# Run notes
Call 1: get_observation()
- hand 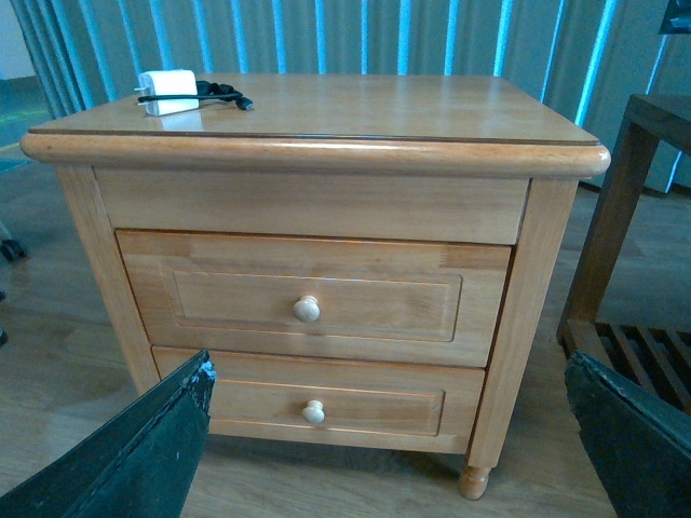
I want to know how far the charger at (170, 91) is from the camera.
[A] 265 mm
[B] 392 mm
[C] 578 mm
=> B
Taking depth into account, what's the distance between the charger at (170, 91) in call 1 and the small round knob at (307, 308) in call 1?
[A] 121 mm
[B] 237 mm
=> B
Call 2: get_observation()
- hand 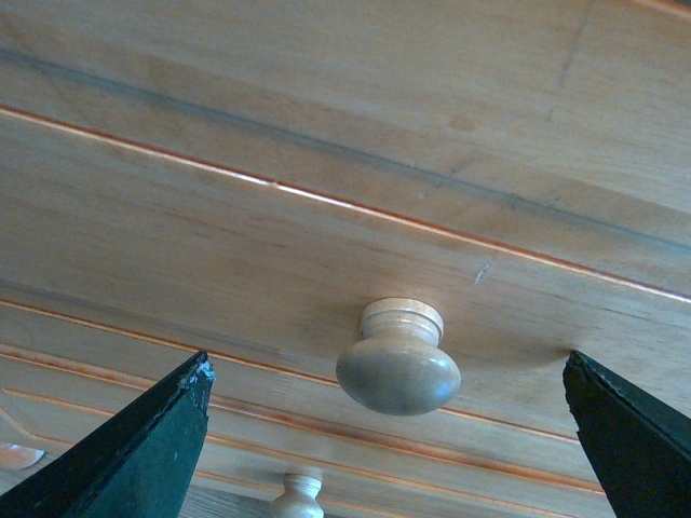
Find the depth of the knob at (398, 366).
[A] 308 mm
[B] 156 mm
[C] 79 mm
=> C
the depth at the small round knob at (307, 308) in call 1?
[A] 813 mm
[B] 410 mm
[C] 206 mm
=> B
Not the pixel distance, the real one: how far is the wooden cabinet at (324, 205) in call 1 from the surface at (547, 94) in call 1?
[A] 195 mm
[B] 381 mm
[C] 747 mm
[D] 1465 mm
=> D
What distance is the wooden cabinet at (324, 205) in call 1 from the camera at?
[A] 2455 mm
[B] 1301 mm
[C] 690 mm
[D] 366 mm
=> D
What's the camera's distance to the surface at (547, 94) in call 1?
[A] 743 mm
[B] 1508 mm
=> B
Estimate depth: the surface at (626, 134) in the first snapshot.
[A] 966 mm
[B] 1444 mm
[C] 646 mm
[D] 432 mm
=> C
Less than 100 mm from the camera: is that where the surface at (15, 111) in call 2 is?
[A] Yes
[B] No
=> A
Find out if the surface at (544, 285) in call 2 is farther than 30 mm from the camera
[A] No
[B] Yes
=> B
